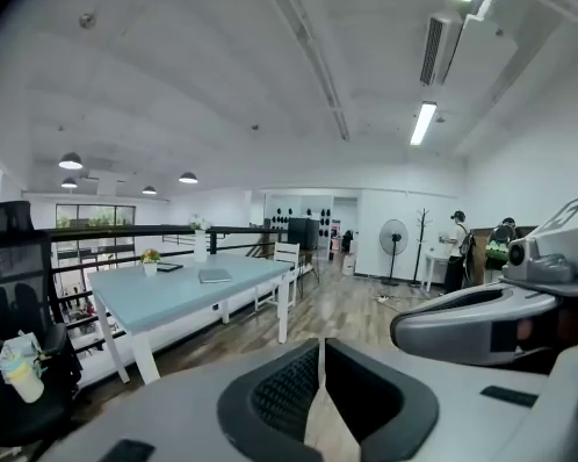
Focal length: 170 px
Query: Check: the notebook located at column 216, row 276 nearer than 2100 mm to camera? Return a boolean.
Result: True
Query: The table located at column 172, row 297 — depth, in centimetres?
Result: 61.5 cm
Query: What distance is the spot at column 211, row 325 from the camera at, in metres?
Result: 1.653 m
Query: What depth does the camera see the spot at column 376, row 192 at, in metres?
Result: 3.725 m
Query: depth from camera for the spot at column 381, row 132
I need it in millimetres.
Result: 3510 mm
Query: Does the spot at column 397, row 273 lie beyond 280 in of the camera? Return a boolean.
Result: False
